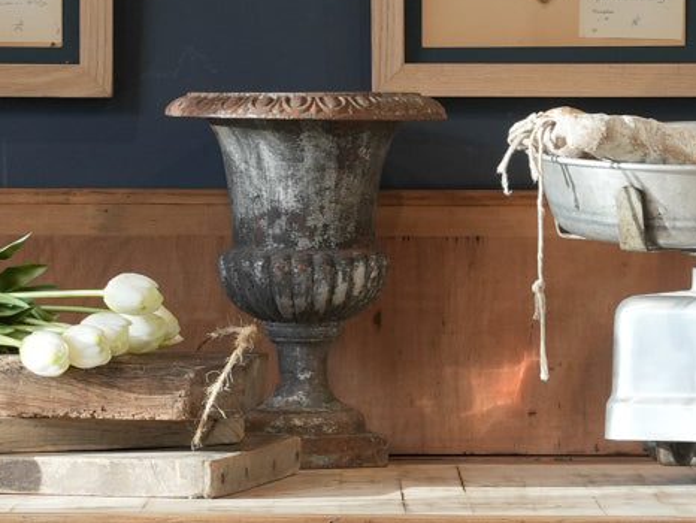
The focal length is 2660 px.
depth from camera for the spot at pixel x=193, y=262 Around 2.45 m.
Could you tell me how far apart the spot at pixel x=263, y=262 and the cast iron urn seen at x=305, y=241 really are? Around 0.04 m.
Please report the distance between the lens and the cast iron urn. Around 2.24 m.
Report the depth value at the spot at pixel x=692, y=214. Around 2.03 m.
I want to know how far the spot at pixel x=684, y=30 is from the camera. Around 2.41 m.
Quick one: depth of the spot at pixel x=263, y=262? Around 2.25 m.
